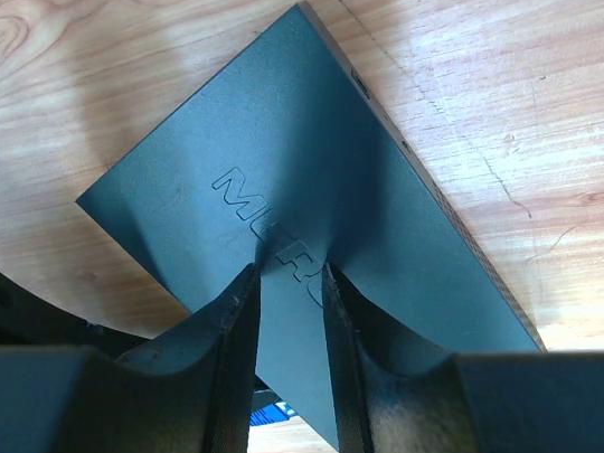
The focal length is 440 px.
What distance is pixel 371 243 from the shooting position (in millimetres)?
142

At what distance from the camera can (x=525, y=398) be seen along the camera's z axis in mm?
33

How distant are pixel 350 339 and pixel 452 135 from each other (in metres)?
0.092

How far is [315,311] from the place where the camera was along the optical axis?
0.159 m

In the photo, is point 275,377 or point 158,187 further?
point 275,377

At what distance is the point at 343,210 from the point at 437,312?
2.02 inches

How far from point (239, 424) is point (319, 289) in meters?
0.067

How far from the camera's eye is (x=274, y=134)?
0.128 metres

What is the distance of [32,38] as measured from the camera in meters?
0.146

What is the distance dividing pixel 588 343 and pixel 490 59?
0.128 metres

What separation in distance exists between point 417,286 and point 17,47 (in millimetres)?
163

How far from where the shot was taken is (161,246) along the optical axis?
0.501 ft

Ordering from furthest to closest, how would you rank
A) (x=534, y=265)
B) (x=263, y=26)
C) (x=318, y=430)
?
(x=318, y=430) > (x=534, y=265) > (x=263, y=26)

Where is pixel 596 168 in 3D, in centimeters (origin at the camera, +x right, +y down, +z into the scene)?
(10.0, -2.0, 14.7)

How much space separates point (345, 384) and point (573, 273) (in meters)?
0.126

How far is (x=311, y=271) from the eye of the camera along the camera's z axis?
0.150 m

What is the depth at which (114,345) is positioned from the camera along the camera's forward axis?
16.7 cm

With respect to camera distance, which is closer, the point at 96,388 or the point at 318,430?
the point at 96,388

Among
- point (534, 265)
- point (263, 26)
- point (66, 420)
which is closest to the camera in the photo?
point (66, 420)

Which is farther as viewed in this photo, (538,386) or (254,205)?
(254,205)

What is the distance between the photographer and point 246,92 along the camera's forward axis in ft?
0.402

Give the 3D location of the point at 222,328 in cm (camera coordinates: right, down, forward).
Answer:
(-1.7, 2.1, 9.0)

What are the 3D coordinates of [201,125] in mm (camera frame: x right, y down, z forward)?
(-30, -30, 129)
